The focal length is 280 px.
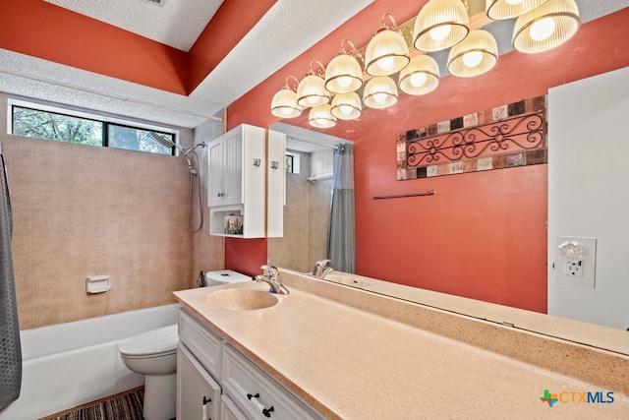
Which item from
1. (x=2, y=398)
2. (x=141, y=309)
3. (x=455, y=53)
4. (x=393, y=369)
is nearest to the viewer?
(x=393, y=369)

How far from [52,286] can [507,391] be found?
326 cm

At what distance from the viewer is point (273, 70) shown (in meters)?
2.06

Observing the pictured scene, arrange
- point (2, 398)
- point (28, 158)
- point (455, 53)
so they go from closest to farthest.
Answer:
point (455, 53)
point (2, 398)
point (28, 158)

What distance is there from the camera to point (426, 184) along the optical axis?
113cm

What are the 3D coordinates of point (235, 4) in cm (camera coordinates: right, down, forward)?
(-49, -128, 177)

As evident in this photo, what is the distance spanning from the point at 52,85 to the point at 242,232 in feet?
5.90

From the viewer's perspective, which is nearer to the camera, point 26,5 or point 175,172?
point 26,5

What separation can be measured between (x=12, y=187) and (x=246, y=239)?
193 centimetres

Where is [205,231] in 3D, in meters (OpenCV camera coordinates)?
(-1.15, 0.23, 3.00)

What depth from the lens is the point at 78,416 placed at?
2.00m

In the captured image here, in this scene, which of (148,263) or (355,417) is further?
(148,263)

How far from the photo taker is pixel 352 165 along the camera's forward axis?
1449 mm

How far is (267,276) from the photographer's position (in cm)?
174

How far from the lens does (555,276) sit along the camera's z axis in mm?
825

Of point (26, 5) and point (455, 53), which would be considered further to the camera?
point (26, 5)

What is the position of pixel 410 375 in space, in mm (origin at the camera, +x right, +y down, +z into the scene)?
(255, 439, 756)

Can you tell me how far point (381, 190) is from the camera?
129cm

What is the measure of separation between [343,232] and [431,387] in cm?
86

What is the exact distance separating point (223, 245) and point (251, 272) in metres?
0.56

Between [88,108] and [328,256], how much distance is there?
2695 millimetres

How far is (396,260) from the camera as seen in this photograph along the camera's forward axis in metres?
1.23

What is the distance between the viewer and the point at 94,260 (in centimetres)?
267
